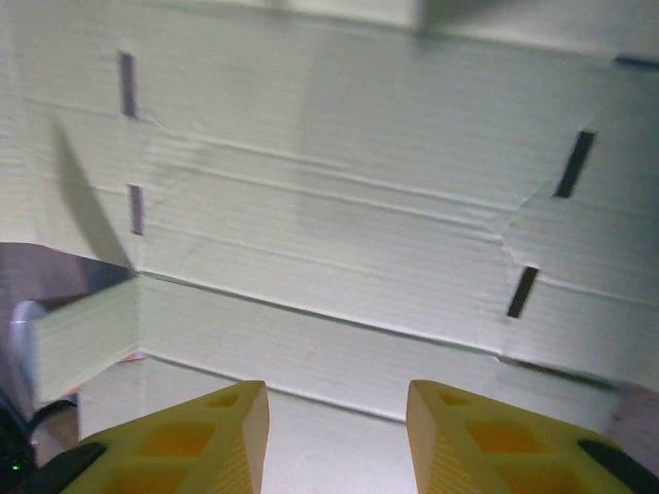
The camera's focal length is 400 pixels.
depth from camera for point (x=571, y=363)
Answer in a sentence.
Point (x=571, y=363) is at a depth of 15.5 centimeters.
At what distance from the camera does point (x=629, y=403) appear? Answer in a sentence.
The depth at point (x=629, y=403) is 14.7 centimeters.
Between point (x=512, y=431) and point (x=610, y=353), how much farther out is the latter? Answer in a sentence.
Behind point (x=512, y=431), at a greater camera distance, sits point (x=610, y=353), by 7.8 centimeters.
Quick one: depth of point (x=620, y=314)? Answer in a sentence.
The camera is separated from point (x=620, y=314) by 14.4 centimeters.
Range to point (x=88, y=276)? Answer in a sentence.
The distance from the camera to point (x=88, y=276) is 36.2 centimeters.
Estimate the distance between the camera and point (x=618, y=404). Answer in a sentence.
The camera is separated from point (x=618, y=404) by 14.9 centimeters.
